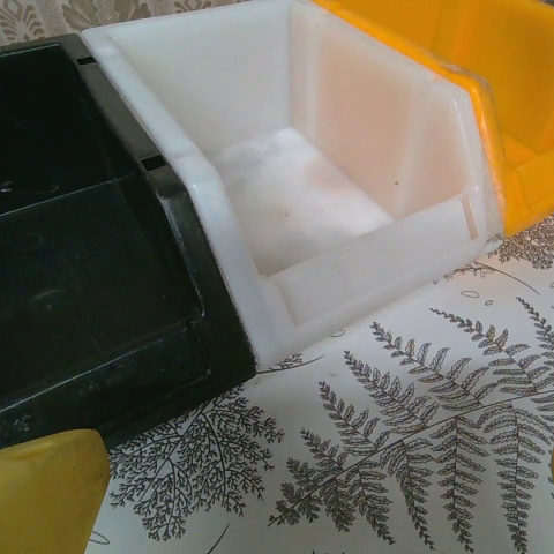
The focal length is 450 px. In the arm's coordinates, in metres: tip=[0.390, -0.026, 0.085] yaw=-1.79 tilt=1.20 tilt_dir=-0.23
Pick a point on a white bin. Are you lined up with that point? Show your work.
White bin: at (326, 155)
Where the gripper would land if it went straight down: (325, 538)
Offset right in the image ~ 0.002 m
Offset up in the image ~ 0.213 m
Image right, in the arm's axes = (cos(yaw), sin(yaw)) = (cos(-1.79), sin(-1.79)) = (-0.217, -0.976)
Image up, in the arm's axes = (-sin(yaw), cos(yaw)) = (0.976, -0.217)
Move = offset right * image right + offset up * image up = 0.002 * (-0.217, -0.976) + 0.213 * (0.976, -0.217) = (0.207, -0.048) m
New position = tip + move = (0.390, -0.026) + (0.207, -0.048) = (0.597, -0.074) m
Distance to move = sqrt(0.207**2 + (-0.048)**2) = 0.212 m
Lined up (within 0.02 m)? 0.212 >= 0.02, so no
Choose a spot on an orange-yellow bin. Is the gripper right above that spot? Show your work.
Orange-yellow bin: at (551, 77)
Where the gripper would land if it went straight down: (325, 538)
Offset right in the image ~ 0.134 m
Offset up in the image ~ 0.229 m
Image right, in the arm's axes = (cos(yaw), sin(yaw)) = (cos(-1.79), sin(-1.79)) = (-0.217, -0.976)
Image up, in the arm's axes = (-sin(yaw), cos(yaw)) = (0.976, -0.217)
Move = offset right * image right + offset up * image up = 0.134 * (-0.217, -0.976) + 0.229 * (0.976, -0.217) = (0.194, -0.180) m
New position = tip + move = (0.390, -0.026) + (0.194, -0.180) = (0.584, -0.206) m
Distance to move = sqrt(0.194**2 + (-0.180)**2) = 0.265 m
Lined up (within 0.02 m)? 0.265 >= 0.02, so no
